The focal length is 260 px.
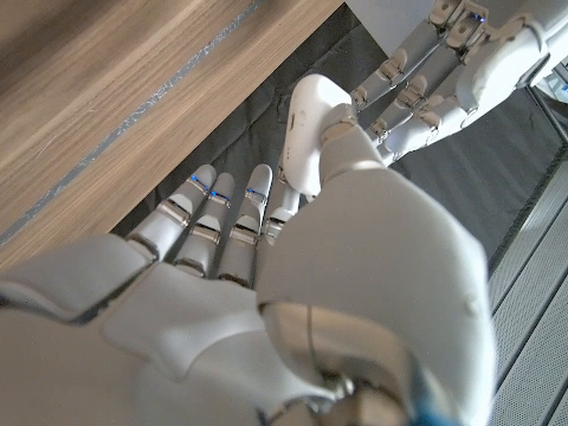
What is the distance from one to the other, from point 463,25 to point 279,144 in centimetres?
49.1

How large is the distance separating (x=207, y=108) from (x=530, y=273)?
1.920 metres

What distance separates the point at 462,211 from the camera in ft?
2.768

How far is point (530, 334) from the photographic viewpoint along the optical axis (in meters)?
1.401

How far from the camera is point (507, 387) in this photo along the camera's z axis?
4.241 ft

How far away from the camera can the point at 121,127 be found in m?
0.321

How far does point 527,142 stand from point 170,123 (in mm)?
1123

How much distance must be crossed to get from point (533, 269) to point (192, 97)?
1986mm

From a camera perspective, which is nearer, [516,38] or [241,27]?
[516,38]

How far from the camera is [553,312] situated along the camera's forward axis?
141.6cm

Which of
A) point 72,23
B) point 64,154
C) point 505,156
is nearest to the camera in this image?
point 72,23

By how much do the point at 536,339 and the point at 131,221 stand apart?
180.7cm

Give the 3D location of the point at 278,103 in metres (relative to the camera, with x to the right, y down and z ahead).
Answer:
(-0.018, -0.259, 0.686)

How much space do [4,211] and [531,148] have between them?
1340mm

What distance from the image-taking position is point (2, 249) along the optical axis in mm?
288

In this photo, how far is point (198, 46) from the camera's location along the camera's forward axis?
343 millimetres

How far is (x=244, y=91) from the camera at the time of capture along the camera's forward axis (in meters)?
0.603

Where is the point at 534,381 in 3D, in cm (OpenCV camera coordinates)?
(107.6, 68.1, 125.9)

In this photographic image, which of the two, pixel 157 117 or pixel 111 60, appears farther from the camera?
pixel 157 117

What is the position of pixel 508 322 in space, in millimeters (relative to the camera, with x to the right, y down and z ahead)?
(1140, 524, 1483)

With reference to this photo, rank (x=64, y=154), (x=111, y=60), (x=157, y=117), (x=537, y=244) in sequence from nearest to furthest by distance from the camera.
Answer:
(x=111, y=60)
(x=64, y=154)
(x=157, y=117)
(x=537, y=244)

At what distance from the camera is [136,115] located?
331 millimetres

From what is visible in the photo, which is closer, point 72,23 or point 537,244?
point 72,23
